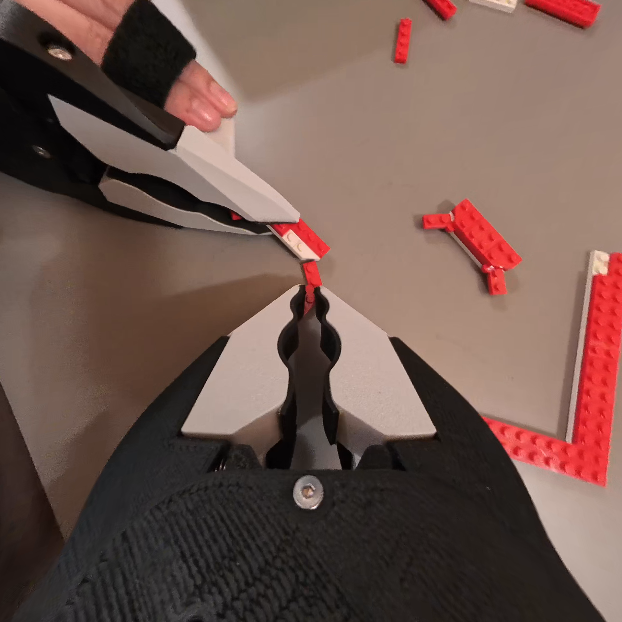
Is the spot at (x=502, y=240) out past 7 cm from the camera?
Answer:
yes
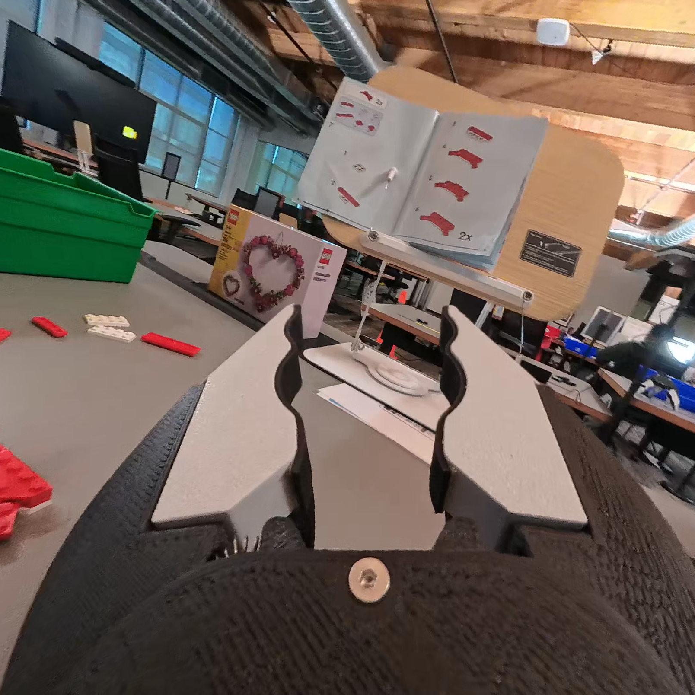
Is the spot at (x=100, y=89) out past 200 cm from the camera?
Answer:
yes
